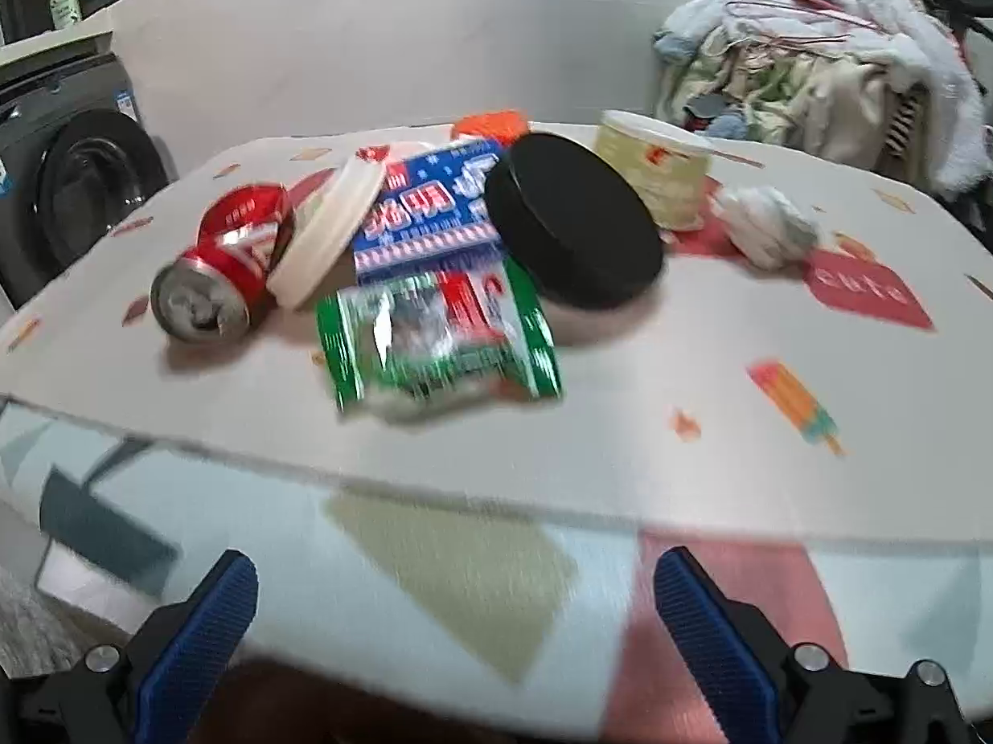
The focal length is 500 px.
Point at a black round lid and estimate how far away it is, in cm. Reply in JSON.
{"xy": [574, 221], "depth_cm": 18.7}
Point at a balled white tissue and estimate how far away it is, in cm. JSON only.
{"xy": [767, 221], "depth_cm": 21.2}
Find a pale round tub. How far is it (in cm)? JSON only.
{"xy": [654, 161], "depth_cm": 23.5}
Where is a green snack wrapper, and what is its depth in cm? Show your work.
Pixel: (441, 341)
Endpoints: (325, 362), (547, 321)
Size in the image = √((547 − 325)² + (362 − 321)²) = 226 px
Actual size ≈ 9.0 cm
Distance from the camera = focal length × actual size / size in the image = 500 × 9.0 / 226 = 19.9 cm
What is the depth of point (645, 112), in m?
1.009
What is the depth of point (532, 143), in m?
0.198
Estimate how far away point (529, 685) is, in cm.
12.2
